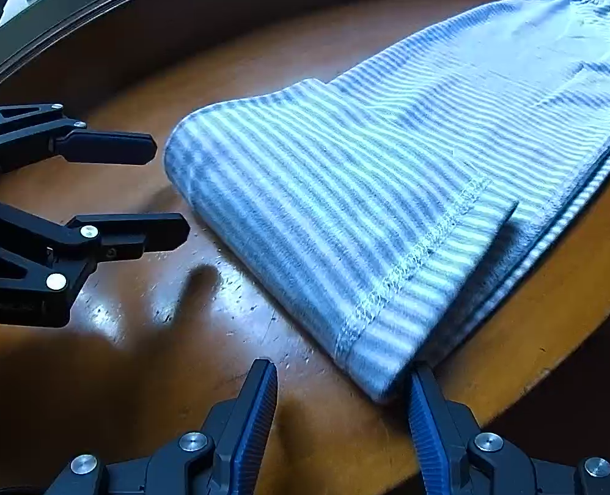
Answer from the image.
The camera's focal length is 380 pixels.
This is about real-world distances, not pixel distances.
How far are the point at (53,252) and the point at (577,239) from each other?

That's roughly 29.7 cm.

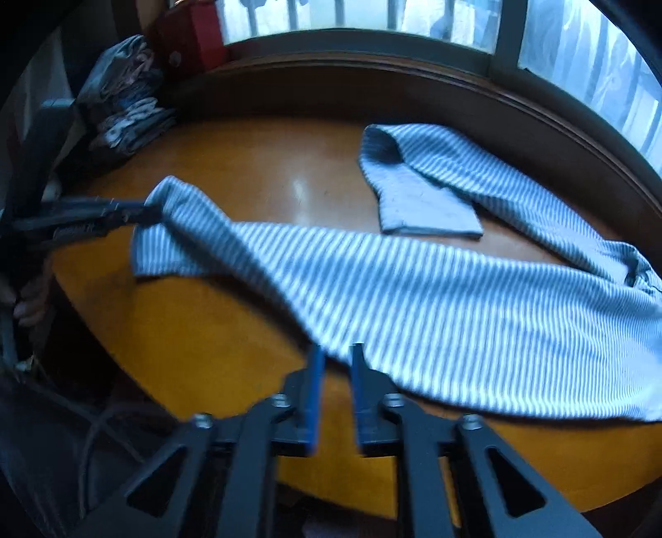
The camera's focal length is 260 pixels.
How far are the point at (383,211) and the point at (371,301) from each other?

That's roughly 7.9 cm.

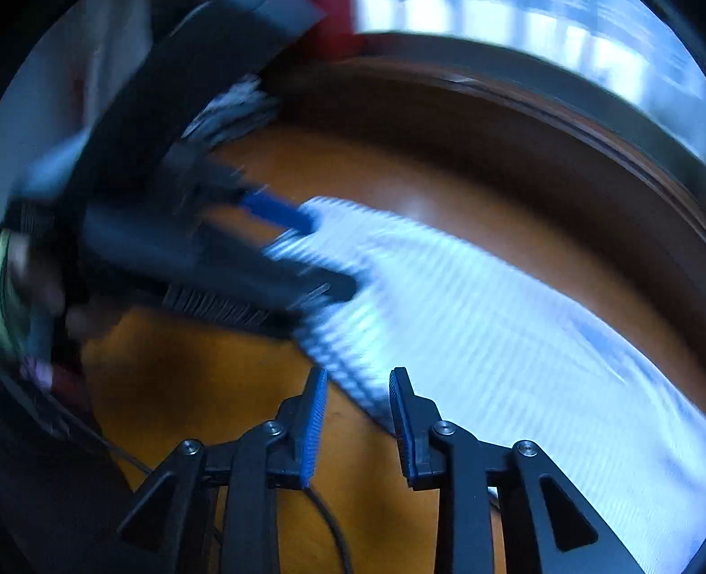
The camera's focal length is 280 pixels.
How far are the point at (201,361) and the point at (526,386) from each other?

That's roughly 19.7 cm.

